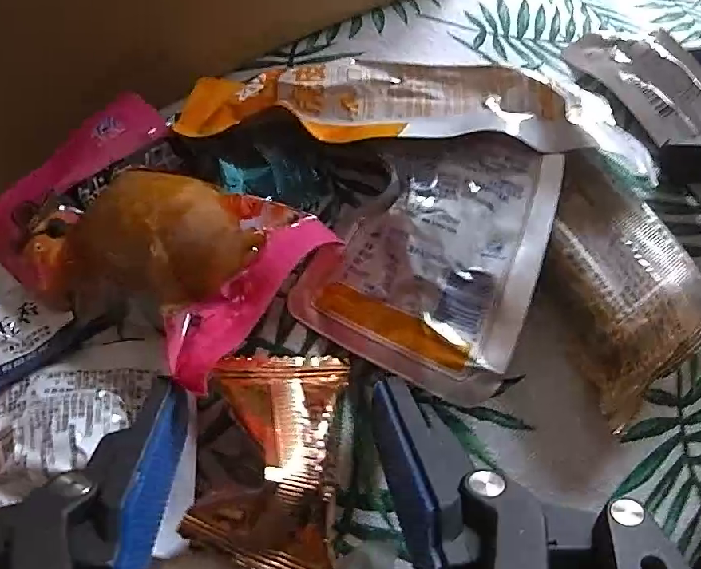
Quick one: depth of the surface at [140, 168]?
14.0 cm
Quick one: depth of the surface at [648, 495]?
11.2 cm
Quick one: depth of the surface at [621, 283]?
12.2 cm
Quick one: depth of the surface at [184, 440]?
10.1 cm
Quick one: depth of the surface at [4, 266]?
13.1 cm
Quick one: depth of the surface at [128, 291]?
12.8 cm
